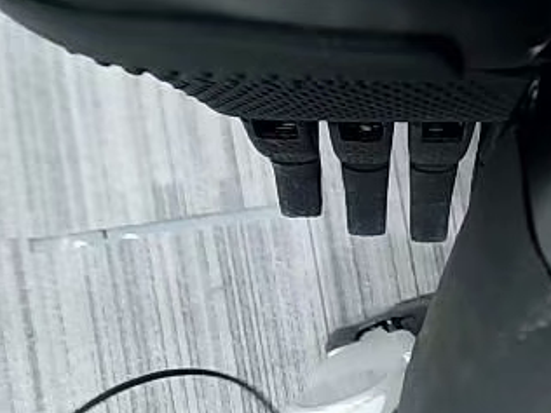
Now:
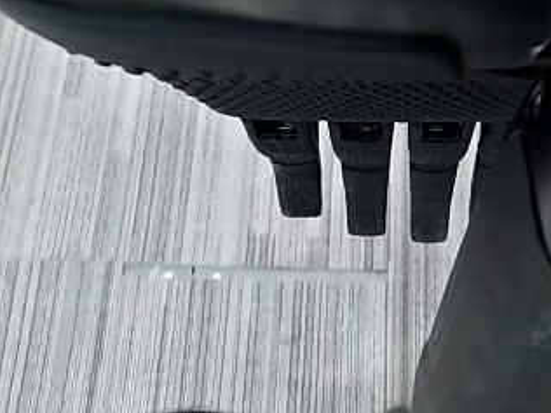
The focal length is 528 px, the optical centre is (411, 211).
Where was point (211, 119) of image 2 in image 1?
[83, 66]
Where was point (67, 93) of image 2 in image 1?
out of view
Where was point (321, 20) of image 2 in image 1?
on the gripper
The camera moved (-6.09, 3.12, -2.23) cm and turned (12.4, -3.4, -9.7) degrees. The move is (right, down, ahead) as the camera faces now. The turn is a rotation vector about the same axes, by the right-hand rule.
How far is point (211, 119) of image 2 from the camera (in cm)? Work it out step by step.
In image 1: (83, 66)
Lens distortion: small
With the camera's turn undone = (83, 66) rotated by (-12.4, 3.4, 9.7) degrees = (155, 140)
Shift in x = 155 - 211 = -56 px
Pixels from centre = 155 - 411 = -256 px
Depth = (focal length * move right - pixels from centre * move ahead) / shift = (528 * (-6.09) - (-256) * (-2.23)) / (-56) = (-3215.52 - 570.88) / (-56) = -3786.4 / (-56) = 67.6 cm
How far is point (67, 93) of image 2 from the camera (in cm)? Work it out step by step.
In image 1: out of view, so can't triangulate
Estimated depth ≈ 66.8 cm
